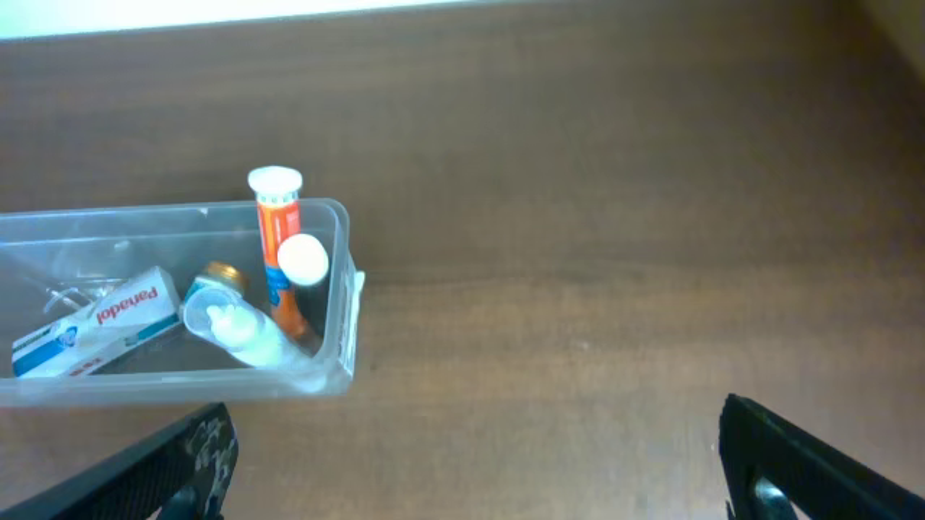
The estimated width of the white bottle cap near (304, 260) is three centimetres.
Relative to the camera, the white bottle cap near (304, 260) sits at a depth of thirty-one centimetres.
